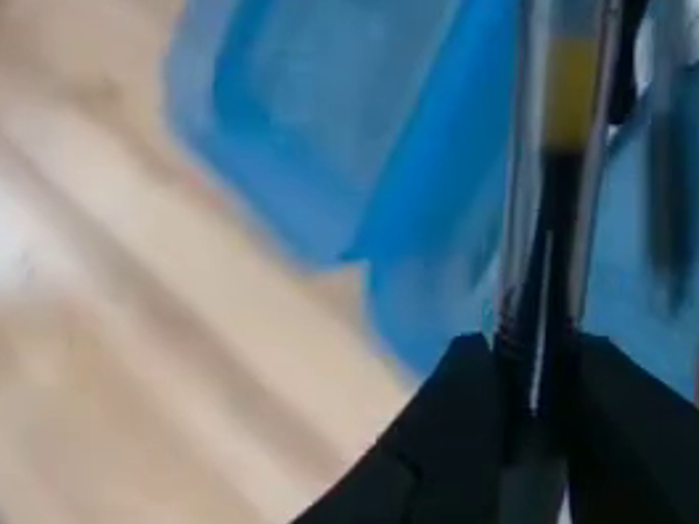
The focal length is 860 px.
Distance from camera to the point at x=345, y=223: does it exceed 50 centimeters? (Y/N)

N

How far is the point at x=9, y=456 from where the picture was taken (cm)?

44.9 centimeters

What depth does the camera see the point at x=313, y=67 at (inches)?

11.8 inches

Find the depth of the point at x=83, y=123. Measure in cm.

39.7 centimeters

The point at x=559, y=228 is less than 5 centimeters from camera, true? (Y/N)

N

